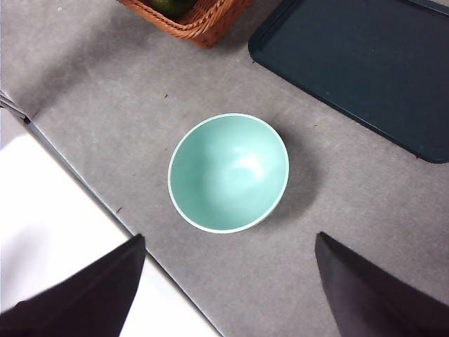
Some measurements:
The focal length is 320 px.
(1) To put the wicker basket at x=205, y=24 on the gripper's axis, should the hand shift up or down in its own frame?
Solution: up
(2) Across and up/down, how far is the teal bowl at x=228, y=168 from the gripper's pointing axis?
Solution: 0.1 in left, 2.2 in down
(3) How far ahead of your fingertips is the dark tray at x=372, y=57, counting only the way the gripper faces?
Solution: 10.7 in
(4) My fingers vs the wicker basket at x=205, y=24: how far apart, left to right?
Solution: 1.1 in left
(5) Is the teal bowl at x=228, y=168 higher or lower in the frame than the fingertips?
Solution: higher
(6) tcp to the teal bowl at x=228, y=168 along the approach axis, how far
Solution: 8.8 in
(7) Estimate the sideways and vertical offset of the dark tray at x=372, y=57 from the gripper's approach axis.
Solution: 6.2 in right, 2.3 in up
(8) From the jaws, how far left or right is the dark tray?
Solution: 6.2 in right
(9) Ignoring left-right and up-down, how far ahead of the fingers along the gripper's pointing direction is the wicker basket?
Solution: 11.4 in
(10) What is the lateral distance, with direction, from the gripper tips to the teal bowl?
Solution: 0.1 in left
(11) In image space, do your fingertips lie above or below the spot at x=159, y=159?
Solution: below
